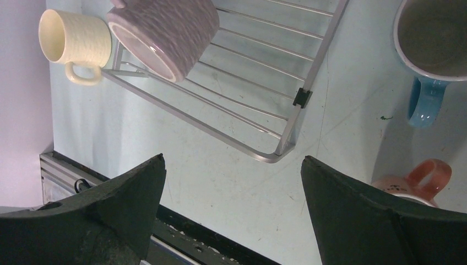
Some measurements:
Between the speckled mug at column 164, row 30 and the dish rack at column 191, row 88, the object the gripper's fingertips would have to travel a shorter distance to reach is the speckled mug.
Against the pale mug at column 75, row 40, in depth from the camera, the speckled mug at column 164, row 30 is closer.
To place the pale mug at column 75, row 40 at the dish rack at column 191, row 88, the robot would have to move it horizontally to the right in the image.
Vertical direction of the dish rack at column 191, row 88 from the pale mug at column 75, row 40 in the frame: down
